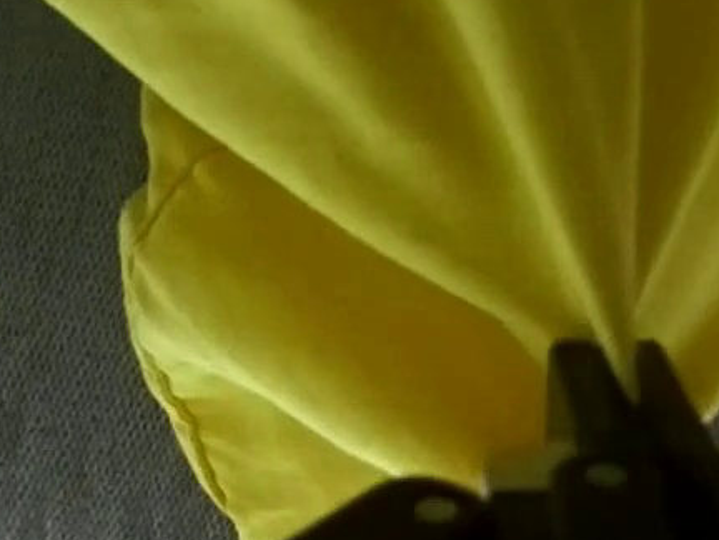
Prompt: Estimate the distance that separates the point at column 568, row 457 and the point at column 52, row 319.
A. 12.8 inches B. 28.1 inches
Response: A. 12.8 inches

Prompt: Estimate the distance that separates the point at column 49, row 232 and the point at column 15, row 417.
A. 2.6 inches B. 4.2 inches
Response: A. 2.6 inches

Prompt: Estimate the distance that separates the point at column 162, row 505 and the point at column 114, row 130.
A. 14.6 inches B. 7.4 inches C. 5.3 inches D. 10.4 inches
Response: C. 5.3 inches

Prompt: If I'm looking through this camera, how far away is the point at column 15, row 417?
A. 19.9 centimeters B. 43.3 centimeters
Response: B. 43.3 centimeters

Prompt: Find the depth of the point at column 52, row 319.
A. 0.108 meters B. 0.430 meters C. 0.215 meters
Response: B. 0.430 meters

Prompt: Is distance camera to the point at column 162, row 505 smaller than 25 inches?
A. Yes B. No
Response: A. Yes

